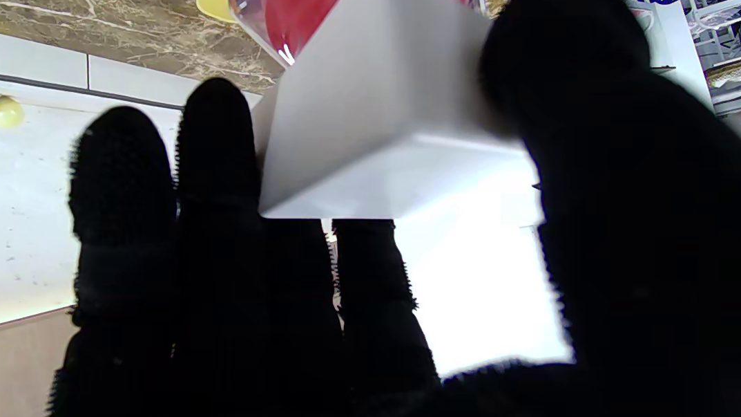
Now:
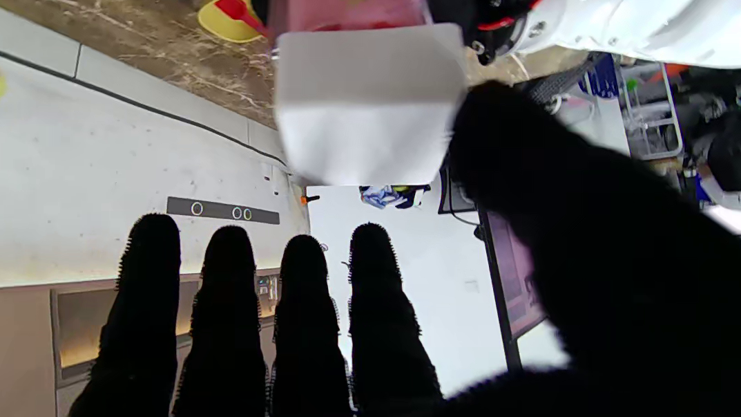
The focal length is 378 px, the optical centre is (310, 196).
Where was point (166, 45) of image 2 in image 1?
[171, 39]
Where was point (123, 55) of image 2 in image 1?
[130, 58]
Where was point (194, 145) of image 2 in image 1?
hidden
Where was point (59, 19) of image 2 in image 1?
[57, 33]
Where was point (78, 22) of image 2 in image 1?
[77, 32]
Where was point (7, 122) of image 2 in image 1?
[32, 147]
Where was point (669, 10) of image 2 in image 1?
out of view
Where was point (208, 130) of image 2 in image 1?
hidden
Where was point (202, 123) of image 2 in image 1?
hidden
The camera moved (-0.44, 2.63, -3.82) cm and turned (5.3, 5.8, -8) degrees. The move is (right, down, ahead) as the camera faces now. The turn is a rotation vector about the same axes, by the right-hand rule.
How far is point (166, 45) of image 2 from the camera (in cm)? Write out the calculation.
Match in image 1: (171, 39)
Lens distortion: small
Corrected for the turn = (171, 39) rotated by (-5.3, -5.8, 8) degrees = (153, 53)
Shift in x = 153 - 166 = -13 px
Pixels from centre = 153 - 310 = -157 px
Depth = (focal length * move right - pixels from centre * move ahead) / shift = (378 * (-0.44) - (-157) * (-3.82)) / (-13) = (-166.32 - 599.74) / (-13) = -766.06 / (-13) = 58.9 cm
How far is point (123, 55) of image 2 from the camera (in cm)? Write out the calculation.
Match in image 1: (130, 58)
Lens distortion: small
Corrected for the turn = (130, 58) rotated by (-5.3, -5.8, 8) degrees = (107, 64)
Shift in x = 107 - 123 = -16 px
Pixels from centre = 107 - 310 = -203 px
Depth = (focal length * move right - pixels from centre * move ahead) / shift = (378 * (-0.44) - (-203) * (-3.82)) / (-16) = (-166.32 - 775.46) / (-16) = -941.78 / (-16) = 58.9 cm
